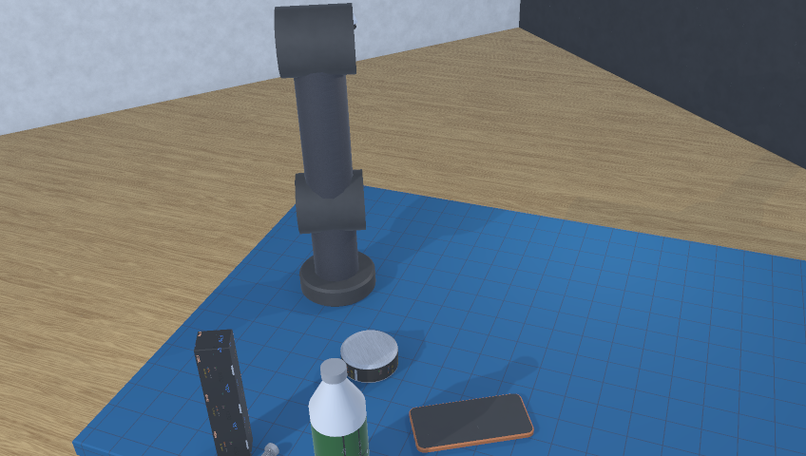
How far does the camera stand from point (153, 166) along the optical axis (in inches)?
137.51

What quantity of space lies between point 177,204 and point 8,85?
1.214m

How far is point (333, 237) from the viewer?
1251 mm

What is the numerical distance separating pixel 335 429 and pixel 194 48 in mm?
3483

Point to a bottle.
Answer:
(338, 413)

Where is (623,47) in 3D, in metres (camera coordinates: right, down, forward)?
(1.155, -0.946, 4.114)

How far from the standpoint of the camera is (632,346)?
120.0 centimetres

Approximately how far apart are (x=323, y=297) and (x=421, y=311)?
0.162 m

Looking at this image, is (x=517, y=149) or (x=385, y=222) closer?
(x=385, y=222)

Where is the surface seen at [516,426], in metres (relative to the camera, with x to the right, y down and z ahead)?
(0.153, 0.267, 1.061)

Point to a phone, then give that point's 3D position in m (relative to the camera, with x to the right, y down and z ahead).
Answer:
(470, 423), at (0.091, 0.265, 1.067)

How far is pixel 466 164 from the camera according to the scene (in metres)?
3.432

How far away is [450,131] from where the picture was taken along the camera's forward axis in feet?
12.173

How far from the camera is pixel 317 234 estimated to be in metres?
1.258

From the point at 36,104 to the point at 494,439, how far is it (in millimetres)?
3469

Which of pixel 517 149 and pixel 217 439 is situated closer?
pixel 217 439

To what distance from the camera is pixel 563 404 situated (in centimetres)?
110.3

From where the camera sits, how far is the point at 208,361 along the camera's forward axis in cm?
93.7
